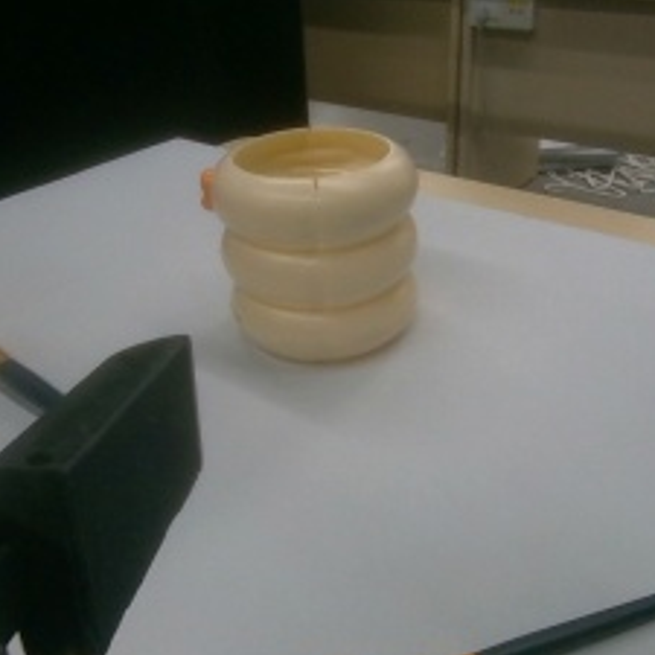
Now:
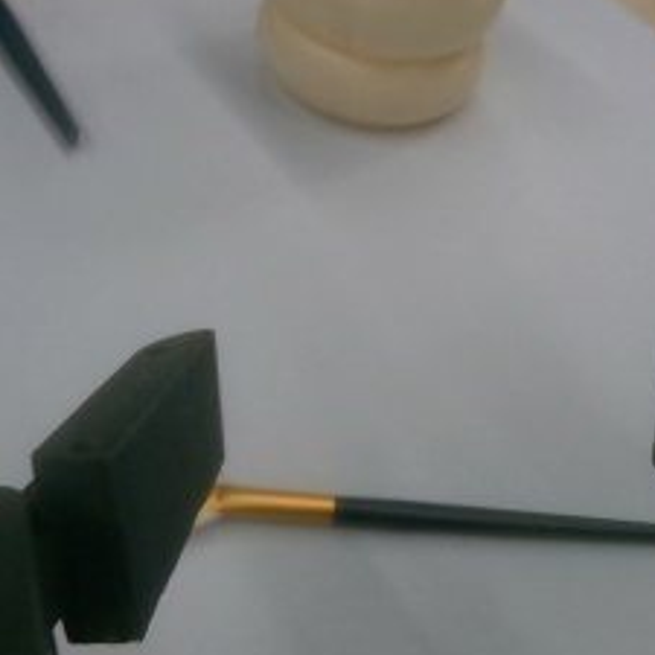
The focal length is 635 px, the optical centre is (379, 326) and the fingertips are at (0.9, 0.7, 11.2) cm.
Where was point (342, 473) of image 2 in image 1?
[463, 631]
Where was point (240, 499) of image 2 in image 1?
out of view
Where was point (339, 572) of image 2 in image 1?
out of view
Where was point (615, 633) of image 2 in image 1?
out of view
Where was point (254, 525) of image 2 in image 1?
out of view
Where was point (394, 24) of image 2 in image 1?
[349, 278]
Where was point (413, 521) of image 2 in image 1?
[545, 648]
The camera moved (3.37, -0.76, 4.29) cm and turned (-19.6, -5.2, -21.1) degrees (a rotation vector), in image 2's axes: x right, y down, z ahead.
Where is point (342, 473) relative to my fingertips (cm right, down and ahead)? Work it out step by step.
In image 1: (463, 631)
Lens distortion: small
Corrected for the turn = (463, 631) rotated by (19.6, 5.2, 21.1) degrees = (442, 417)
Shift in x = 442 - 342 = 100 px
Pixels from centre = 442 - 379 = 63 px
Depth = (focal length * move right - pixels from centre * move ahead) / shift = (635 * 3.37 - 63 * 4.29) / 100 = (2139.95 - 270.27) / 100 = 1869.68 / 100 = 18.7 cm
Right of the camera = (x - centre x) * depth / focal length = (342 - 379) * 18.7 / 635 = -1.1 cm
Down from the camera = (y - centre y) * depth / focal length = (473 - 326) * 18.7 / 635 = 4.3 cm
Offset = (right, down, depth) - fingertips = (-1.1, 4.3, 18.7) - (0.9, 0.7, 11.2) = (-2.0, 3.6, 7.5) cm
Would the fingertips close on that exact spot? no
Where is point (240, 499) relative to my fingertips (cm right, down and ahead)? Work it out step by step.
In image 1: out of view, so can't triangulate
Depth by eye: about 16.6 cm
Right of the camera = (x - centre x) * depth / focal length = (240 - 379) * 16.6 / 635 = -3.6 cm
Down from the camera = (y - centre y) * depth / focal length = (499 - 326) * 16.6 / 635 = 4.5 cm
Offset = (right, down, depth) - fingertips = (-3.6, 4.5, 16.6) - (0.9, 0.7, 11.2) = (-4.5, 3.8, 5.4) cm
Would the fingertips close on that exact spot? no
